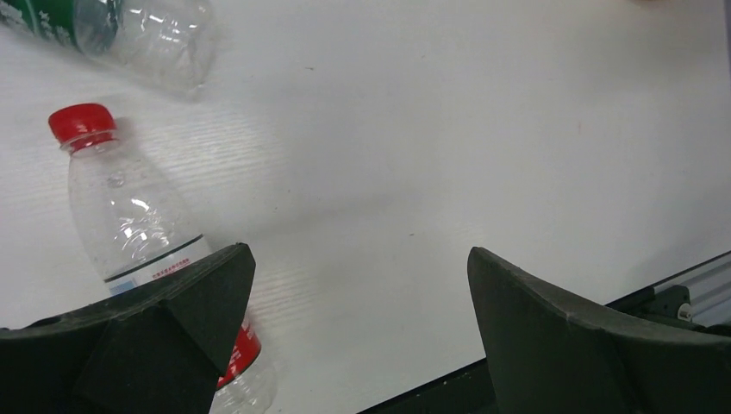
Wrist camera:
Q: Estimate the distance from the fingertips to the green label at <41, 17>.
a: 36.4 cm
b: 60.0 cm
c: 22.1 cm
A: c
